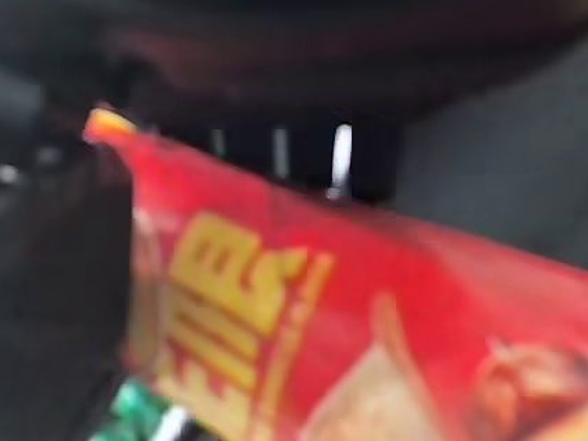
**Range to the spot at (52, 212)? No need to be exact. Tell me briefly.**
The z-distance from the camera to the spot at (52, 212) is 5 cm.

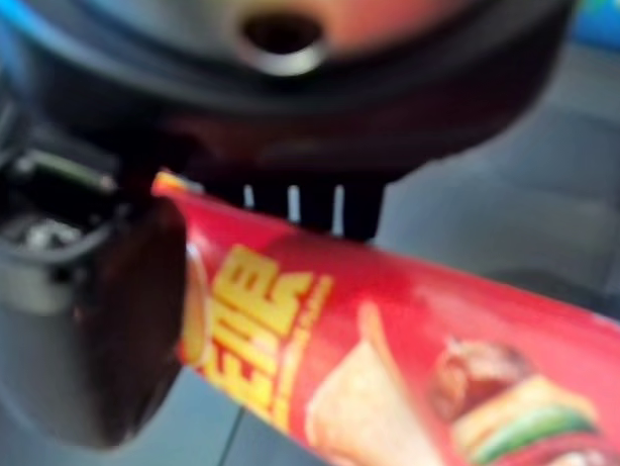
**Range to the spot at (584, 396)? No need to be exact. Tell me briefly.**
The z-distance from the camera to the spot at (584, 396) is 6 cm.

